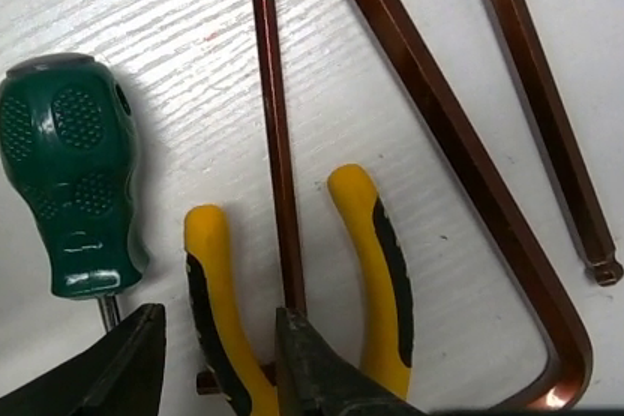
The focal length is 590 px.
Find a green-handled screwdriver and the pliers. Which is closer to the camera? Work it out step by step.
Green-handled screwdriver: at (65, 120), depth ≈ 13.5 cm
Pliers: at (389, 301), depth ≈ 16.0 cm
Depths: 13.5 < 16.0
Closer to the camera: green-handled screwdriver
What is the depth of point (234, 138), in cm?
16.6
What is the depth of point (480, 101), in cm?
16.1
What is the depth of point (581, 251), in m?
0.167
